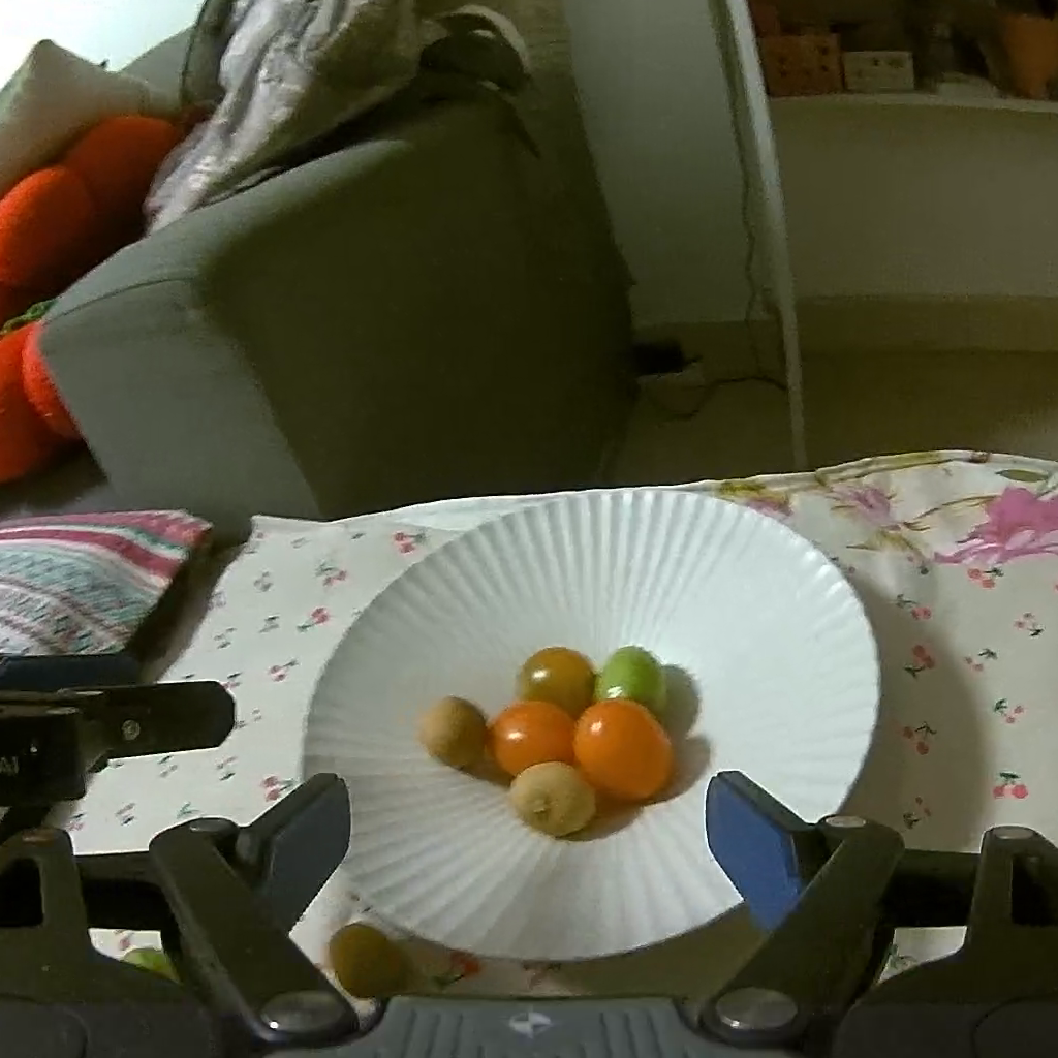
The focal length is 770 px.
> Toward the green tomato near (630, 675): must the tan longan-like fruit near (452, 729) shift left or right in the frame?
right
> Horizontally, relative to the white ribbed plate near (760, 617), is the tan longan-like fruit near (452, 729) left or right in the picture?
left
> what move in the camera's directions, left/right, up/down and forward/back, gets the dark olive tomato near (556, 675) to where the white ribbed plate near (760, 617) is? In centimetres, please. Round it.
right by 8, up by 2, back by 0
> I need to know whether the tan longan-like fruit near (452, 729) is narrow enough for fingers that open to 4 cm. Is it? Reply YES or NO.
YES.
